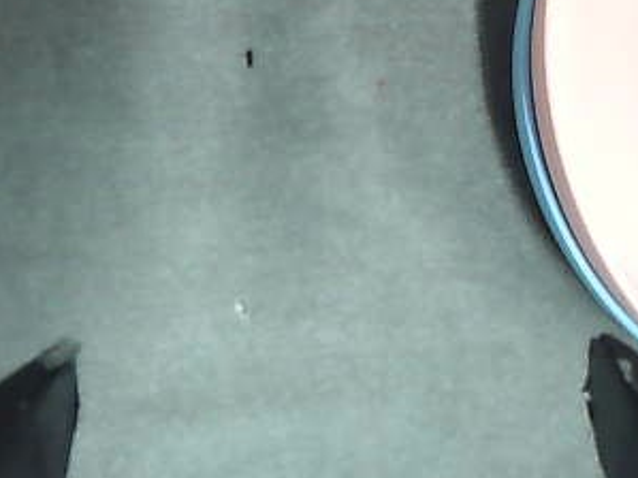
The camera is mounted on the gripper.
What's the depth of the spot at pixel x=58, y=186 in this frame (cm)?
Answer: Its depth is about 26 cm.
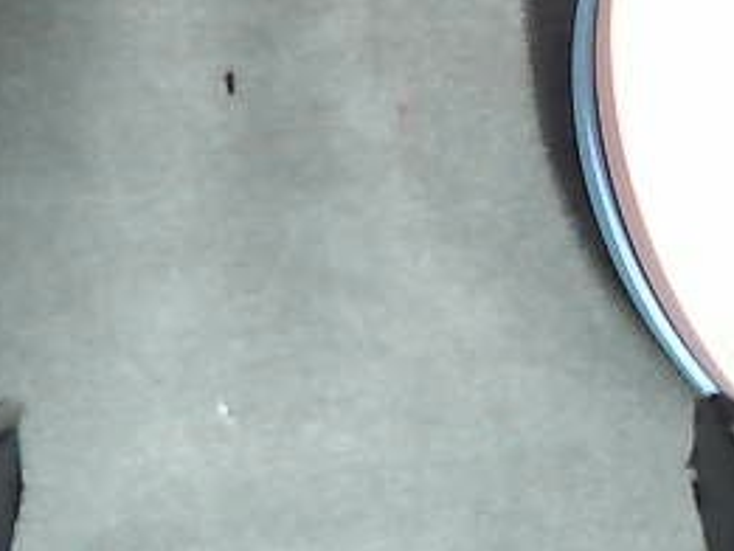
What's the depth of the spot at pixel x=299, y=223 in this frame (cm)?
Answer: Its depth is about 29 cm.
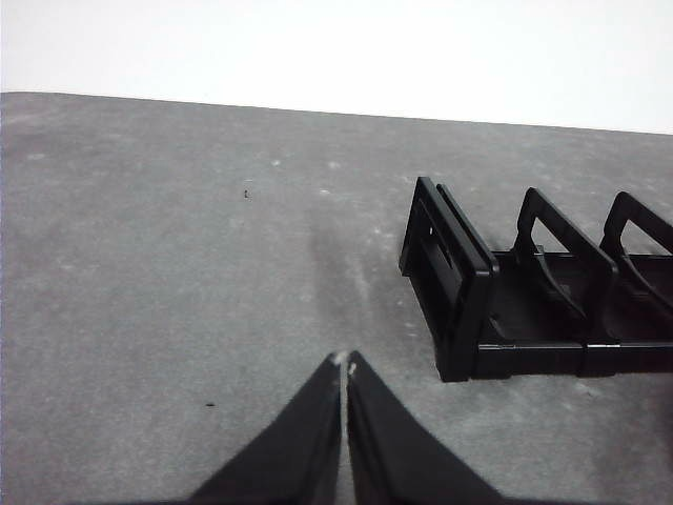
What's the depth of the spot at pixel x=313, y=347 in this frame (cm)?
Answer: Its depth is about 29 cm.
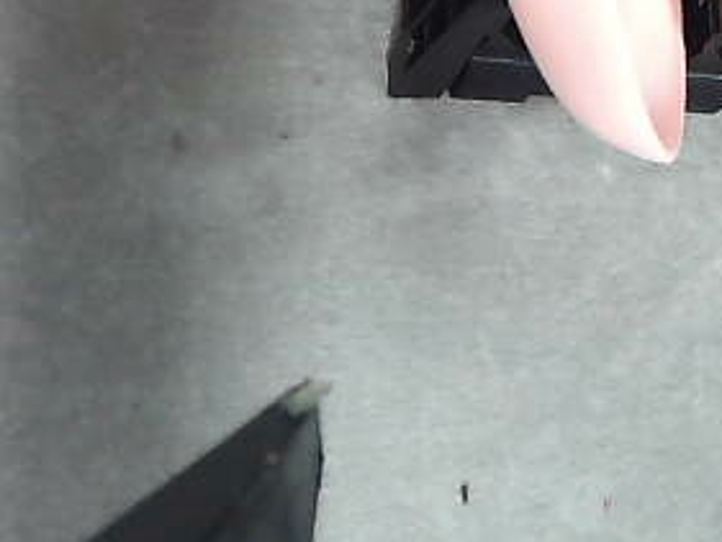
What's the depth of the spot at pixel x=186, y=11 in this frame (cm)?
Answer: Its depth is about 33 cm.
